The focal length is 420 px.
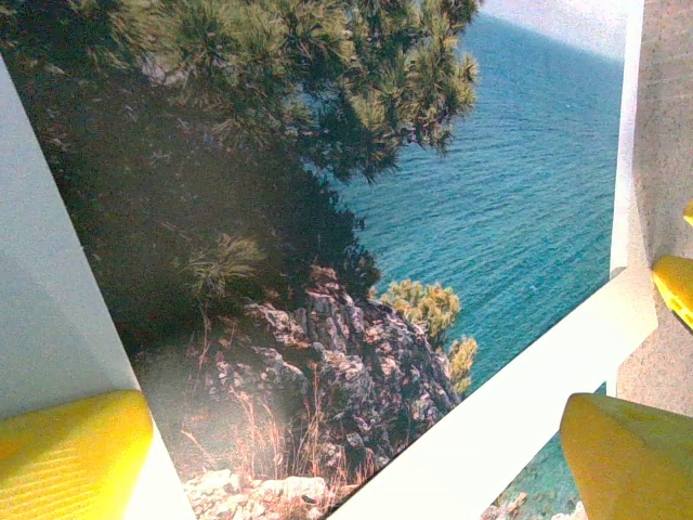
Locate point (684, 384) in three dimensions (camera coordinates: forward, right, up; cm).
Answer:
(35.1, 28.5, -10.5)

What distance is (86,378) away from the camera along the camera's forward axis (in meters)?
0.086

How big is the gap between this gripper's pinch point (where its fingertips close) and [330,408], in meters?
0.036

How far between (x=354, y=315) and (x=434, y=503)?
3.51 inches

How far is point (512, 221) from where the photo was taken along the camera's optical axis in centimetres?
17.6

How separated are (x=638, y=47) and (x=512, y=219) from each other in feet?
0.509

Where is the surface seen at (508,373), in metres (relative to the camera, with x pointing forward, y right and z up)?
(0.184, 0.071, -0.050)

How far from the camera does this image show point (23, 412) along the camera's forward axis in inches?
3.17

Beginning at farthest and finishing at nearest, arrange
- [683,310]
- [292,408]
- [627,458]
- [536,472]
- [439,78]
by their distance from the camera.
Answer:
1. [683,310]
2. [536,472]
3. [439,78]
4. [292,408]
5. [627,458]

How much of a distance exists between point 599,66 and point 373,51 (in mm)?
152

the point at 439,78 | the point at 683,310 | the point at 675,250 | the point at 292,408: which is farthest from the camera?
the point at 675,250

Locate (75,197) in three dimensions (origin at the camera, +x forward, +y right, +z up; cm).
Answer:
(8.3, -5.4, 1.2)

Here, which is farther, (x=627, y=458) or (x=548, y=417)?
(x=548, y=417)

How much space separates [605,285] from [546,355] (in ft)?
0.233

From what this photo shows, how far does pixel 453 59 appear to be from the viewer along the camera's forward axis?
14.5 centimetres

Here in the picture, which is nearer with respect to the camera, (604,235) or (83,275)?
(83,275)

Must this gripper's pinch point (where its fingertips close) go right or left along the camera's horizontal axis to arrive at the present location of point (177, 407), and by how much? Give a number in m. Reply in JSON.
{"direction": "left", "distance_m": 0.041}

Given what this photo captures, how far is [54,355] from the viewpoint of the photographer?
0.270 feet

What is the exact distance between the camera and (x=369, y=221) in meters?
0.129

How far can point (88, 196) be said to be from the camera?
3.32 inches

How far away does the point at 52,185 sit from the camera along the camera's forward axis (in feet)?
0.264

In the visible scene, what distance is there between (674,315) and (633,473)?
0.963ft

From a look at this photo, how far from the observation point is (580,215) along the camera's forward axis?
0.694ft

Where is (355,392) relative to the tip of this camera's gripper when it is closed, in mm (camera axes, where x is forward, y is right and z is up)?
(39, 2, -7)

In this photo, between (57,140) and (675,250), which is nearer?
(57,140)

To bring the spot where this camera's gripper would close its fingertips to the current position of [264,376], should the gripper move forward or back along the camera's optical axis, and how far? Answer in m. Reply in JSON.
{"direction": "forward", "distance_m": 0.019}

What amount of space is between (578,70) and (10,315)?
23.3 cm
